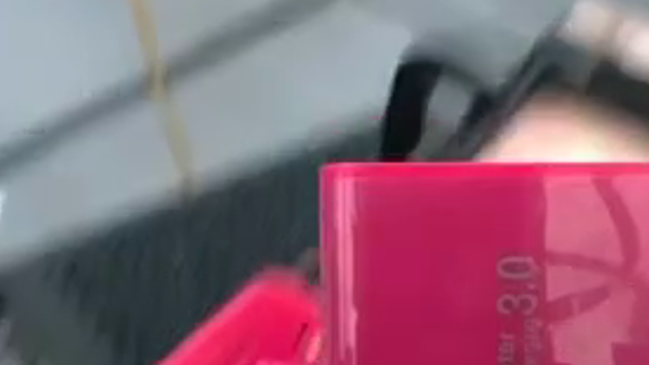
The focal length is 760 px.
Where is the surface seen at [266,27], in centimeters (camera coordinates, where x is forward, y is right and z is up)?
(219.1, -14.7, 42.0)

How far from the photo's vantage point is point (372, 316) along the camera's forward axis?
8.5cm

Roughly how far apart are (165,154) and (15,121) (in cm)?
32.6

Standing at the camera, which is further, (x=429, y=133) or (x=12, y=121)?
(x=12, y=121)

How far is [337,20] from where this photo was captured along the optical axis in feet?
7.405

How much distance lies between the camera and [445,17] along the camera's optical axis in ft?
7.389

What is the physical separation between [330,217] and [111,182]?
61.68 inches

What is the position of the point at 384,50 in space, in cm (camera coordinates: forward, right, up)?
(214.3, 17.3, 35.8)

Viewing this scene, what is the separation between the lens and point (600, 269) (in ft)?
0.269

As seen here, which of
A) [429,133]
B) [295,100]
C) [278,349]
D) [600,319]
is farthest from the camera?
[295,100]

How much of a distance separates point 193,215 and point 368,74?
1320mm

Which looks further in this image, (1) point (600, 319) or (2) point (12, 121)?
(2) point (12, 121)

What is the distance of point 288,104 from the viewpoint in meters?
1.884

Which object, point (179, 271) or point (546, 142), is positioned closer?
point (546, 142)

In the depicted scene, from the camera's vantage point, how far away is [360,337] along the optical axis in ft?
0.279

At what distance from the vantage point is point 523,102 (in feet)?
1.673

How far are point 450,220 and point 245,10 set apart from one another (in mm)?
2225

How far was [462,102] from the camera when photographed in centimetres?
48.5

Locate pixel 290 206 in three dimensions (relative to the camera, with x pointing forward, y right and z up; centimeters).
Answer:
(79.6, -3.2, -2.6)

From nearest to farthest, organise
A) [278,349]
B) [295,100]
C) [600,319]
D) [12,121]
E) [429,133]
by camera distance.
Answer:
[600,319], [278,349], [429,133], [12,121], [295,100]

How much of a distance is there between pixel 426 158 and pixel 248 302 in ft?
0.615

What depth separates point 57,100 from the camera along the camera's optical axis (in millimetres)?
1812
